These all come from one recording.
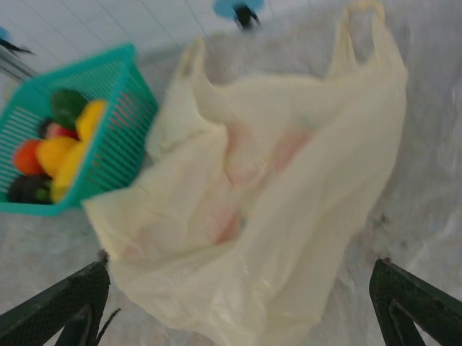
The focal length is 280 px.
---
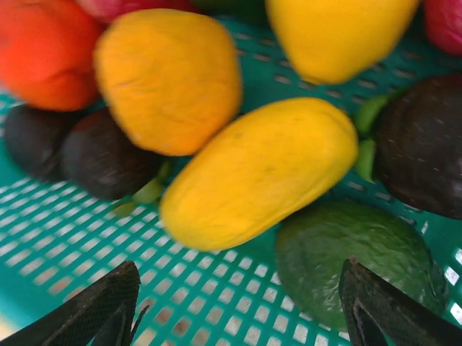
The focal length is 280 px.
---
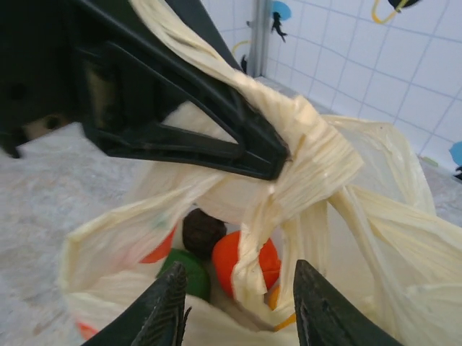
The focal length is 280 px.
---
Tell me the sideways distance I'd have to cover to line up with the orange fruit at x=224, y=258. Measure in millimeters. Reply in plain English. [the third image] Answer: Measured left/right from the fingertips, the orange fruit at x=224, y=258 sits 13 millimeters to the left.
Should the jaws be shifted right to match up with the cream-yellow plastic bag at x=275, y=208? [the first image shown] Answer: yep
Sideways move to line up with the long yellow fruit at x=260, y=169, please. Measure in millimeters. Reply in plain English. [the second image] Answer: In the left-right direction, the long yellow fruit at x=260, y=169 is displaced from the claw by 9 millimeters to the right.
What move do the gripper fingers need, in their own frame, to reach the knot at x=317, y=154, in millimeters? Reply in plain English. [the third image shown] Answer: In the end effector's own frame, reaching the knot at x=317, y=154 takes a move of 22 millimeters to the right, 42 millimeters up and 5 millimeters forward.
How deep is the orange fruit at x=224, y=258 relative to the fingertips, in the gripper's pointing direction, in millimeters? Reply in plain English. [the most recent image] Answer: The remaining forward travel before the fingers are even with the orange fruit at x=224, y=258 is 150 millimeters.
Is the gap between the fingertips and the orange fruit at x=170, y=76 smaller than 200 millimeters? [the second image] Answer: yep
